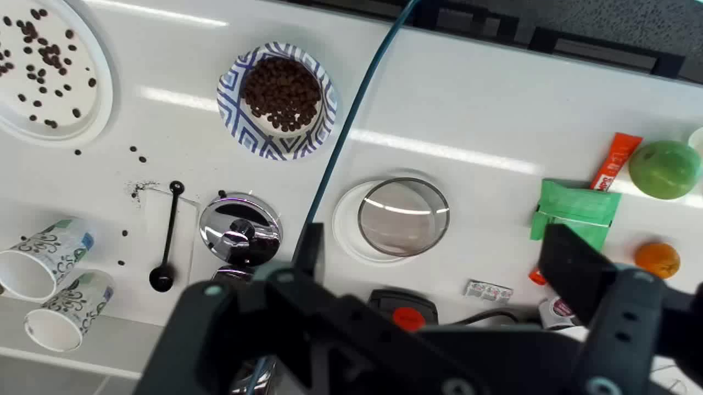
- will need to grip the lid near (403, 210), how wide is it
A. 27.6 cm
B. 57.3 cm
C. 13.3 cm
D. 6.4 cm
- C
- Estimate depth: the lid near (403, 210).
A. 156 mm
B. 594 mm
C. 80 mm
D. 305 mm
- B
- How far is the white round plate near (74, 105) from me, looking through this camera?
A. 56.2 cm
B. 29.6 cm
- A
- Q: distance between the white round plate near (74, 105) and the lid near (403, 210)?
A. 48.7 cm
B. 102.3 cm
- A
